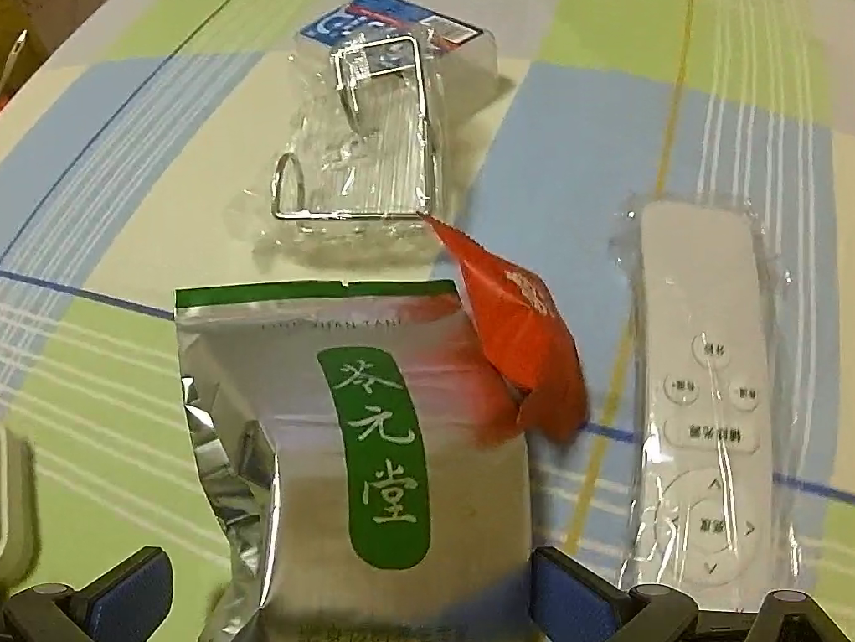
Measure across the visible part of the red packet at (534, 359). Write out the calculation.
Physical size ≈ 5.7 cm
Edge pixels: (481, 246), (571, 436)
Size in the image = √((571 − 481)² + (436 − 246)²) = 210 px
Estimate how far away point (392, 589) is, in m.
0.107
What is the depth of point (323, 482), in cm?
11.2
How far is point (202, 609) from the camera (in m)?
0.175
